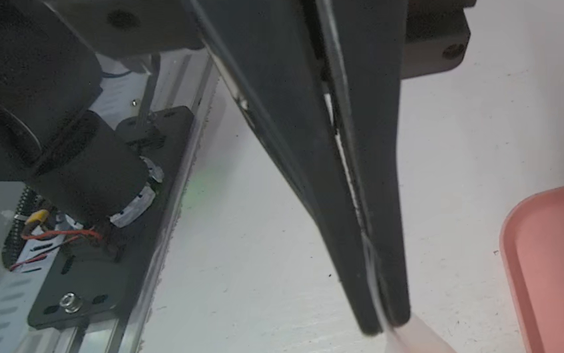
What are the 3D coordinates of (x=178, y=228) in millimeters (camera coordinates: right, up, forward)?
(-66, -36, 354)

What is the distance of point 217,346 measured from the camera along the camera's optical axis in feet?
0.923

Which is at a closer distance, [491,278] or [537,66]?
[491,278]

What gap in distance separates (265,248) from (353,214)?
219mm

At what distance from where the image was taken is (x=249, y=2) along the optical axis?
9.3 centimetres

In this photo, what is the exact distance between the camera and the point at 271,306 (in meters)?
0.283

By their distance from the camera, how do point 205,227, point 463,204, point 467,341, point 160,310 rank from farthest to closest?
point 205,227 → point 160,310 → point 463,204 → point 467,341

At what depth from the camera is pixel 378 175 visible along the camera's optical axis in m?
0.097

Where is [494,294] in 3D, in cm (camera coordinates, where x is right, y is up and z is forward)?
(11.5, -6.1, 22.4)

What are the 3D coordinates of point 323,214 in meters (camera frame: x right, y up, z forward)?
(0.009, -0.008, 0.097)

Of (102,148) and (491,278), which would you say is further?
(102,148)

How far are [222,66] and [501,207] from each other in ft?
0.715

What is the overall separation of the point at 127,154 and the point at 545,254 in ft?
0.979

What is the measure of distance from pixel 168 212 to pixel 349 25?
29.5cm

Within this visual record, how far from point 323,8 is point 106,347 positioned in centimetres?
27.5

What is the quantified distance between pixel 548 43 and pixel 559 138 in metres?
0.107

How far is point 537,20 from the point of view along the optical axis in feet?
1.180

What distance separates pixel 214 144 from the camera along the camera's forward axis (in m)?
0.399

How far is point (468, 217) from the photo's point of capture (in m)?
0.263

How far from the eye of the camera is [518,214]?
0.247 meters

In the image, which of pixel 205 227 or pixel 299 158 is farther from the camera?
pixel 205 227

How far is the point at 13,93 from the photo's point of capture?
0.323 meters

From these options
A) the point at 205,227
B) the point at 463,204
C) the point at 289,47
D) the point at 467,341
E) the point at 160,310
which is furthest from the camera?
the point at 205,227
